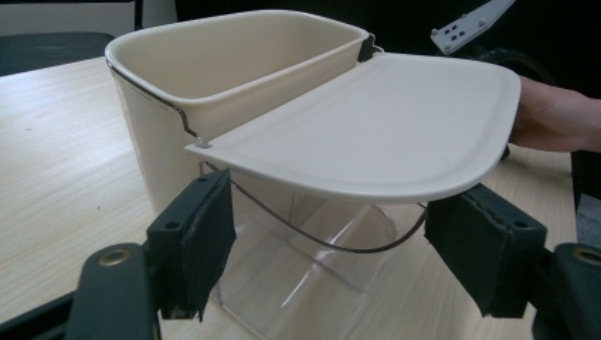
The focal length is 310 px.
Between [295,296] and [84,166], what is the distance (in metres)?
0.217

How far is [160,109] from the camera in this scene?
0.111 m

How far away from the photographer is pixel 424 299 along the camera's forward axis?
215 millimetres

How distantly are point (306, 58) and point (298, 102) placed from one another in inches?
3.83

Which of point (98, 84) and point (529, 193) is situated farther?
point (98, 84)

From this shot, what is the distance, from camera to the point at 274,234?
24.0 cm

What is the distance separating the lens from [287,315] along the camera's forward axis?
0.194m

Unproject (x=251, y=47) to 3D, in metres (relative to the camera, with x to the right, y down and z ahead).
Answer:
(-0.034, -0.085, 0.214)

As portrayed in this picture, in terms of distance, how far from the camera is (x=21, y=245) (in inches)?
8.07

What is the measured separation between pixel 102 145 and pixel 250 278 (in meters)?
0.204

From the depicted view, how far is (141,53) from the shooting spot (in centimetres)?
15.1

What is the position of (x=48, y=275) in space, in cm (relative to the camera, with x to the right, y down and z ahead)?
(-15.9, 6.6, 19.2)

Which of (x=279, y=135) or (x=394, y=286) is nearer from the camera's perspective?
(x=279, y=135)

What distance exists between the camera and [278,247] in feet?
0.760

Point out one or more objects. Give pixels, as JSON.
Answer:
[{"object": "cream lid", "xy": [369, 128]}]

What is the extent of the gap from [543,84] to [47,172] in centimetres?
45.2

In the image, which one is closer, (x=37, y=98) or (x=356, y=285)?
(x=356, y=285)

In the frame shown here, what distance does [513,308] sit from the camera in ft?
0.230
